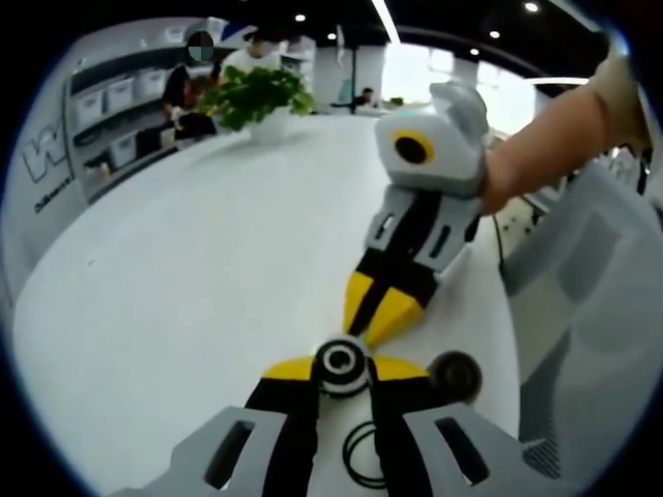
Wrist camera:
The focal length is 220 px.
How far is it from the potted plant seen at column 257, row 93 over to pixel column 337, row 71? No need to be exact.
Straight line: 413 centimeters.
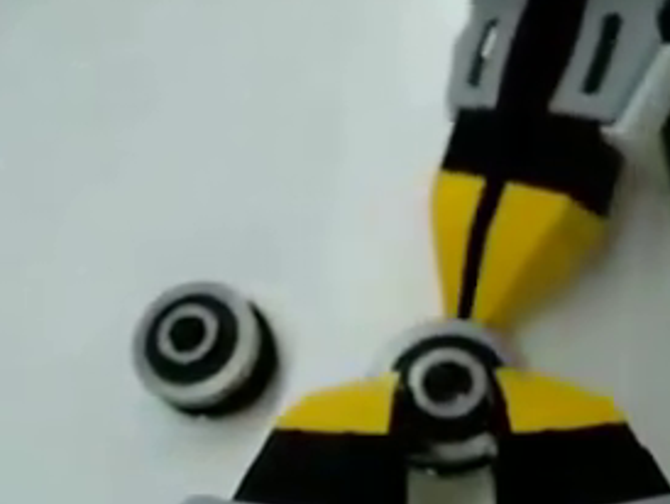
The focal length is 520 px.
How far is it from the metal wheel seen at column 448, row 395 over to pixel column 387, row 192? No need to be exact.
Straight line: 9 centimeters.
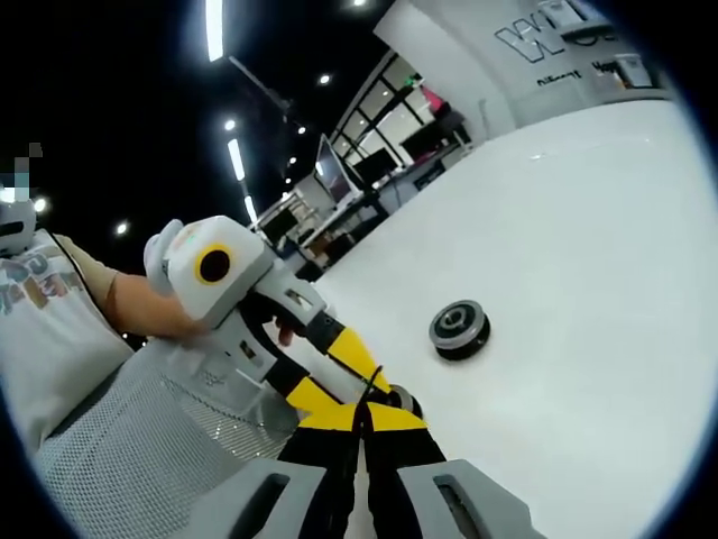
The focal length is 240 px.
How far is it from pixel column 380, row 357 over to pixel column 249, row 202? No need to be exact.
Straight line: 459 centimeters.
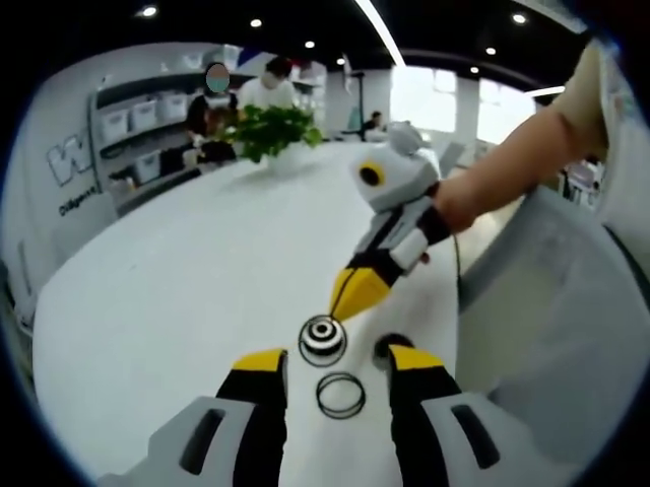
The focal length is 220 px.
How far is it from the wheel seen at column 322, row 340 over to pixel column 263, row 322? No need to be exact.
Straight line: 8 centimeters.
